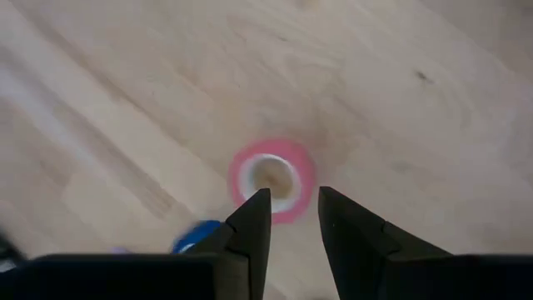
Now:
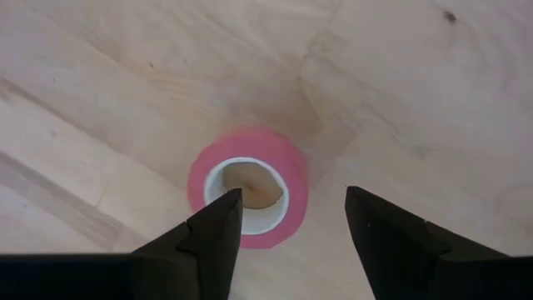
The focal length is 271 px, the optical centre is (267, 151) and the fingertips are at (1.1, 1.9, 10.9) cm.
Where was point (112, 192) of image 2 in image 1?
[172, 174]
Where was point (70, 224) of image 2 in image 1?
[137, 195]
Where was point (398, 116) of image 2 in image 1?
[385, 139]
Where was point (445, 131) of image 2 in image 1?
[420, 154]
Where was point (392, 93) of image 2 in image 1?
[382, 123]
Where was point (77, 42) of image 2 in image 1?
[170, 68]
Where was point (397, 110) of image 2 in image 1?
[385, 135]
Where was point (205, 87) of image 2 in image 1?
[251, 107]
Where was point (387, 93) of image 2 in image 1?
[378, 123]
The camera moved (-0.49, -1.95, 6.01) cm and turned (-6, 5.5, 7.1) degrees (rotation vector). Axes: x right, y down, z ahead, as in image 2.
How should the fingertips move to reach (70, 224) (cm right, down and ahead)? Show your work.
Same point in image 1: (137, 195)
Lens distortion: small
With the camera's turn undone = (137, 195) rotated by (6, -5.5, -7.1) degrees = (111, 186)
Parallax in x = 111 - 70 = 41 px
Pixels from centre = 111 - 267 = -156 px
Depth = (focal length * move right - pixels from centre * move ahead) / parallax = (271 * (-0.49) - (-156) * 6.01) / 41 = (-132.79 - (-937.56)) / 41 = 804.77 / 41 = 19.6 cm
Right of the camera: about -14.5 cm
Down from the camera: about 5.3 cm
From the fingertips = (right, down, depth) - fingertips = (-14.5, 5.3, 19.6) - (1.1, 1.9, 10.9) = (-15.6, 3.4, 8.7) cm
Between the fingers? no
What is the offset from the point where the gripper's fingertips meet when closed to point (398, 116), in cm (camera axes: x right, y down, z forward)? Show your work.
Same point in image 1: (385, 139)
Lens distortion: small
With the camera's turn undone = (385, 139) rotated by (6, -5.5, -7.1) degrees = (352, 99)
Parallax in x = 352 - 398 = -46 px
Pixels from centre = 352 - 267 = 85 px
Depth = (focal length * move right - pixels from centre * move ahead) / parallax = (271 * (-0.49) - 85 * 6.01) / (-46) = (-132.79 - 510.85) / (-46) = -643.64 / (-46) = 14.0 cm
Right of the camera = (x - centre x) * depth / focal length = (398 - 267) * 14.0 / 271 = 6.8 cm
Down from the camera = (y - centre y) * depth / focal length = (116 - 151) * 14.0 / 271 = -1.8 cm
From the fingertips = (right, down, depth) - fingertips = (6.8, -1.8, 14.0) - (1.1, 1.9, 10.9) = (5.7, -3.7, 3.1) cm
Between the fingers? no
